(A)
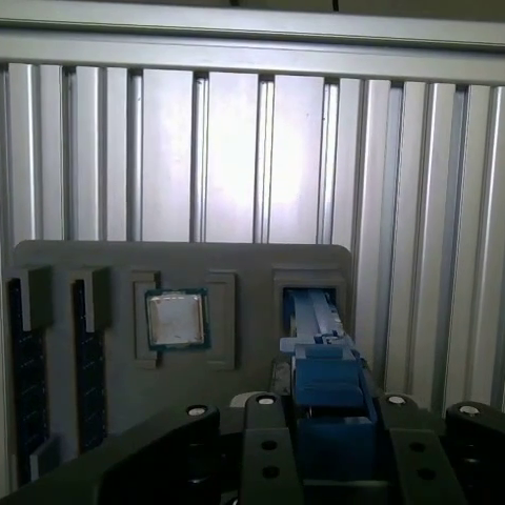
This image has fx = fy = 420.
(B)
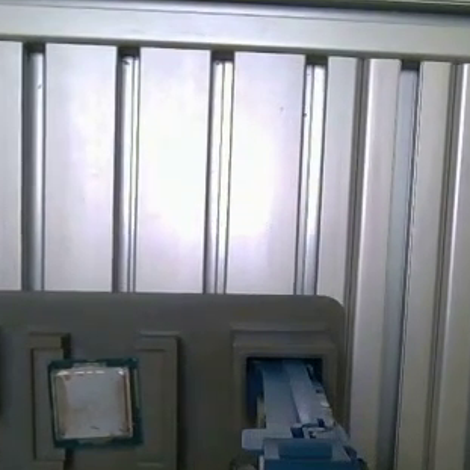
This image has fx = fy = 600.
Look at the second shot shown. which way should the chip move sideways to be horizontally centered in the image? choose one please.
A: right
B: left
A
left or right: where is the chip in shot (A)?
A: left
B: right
A
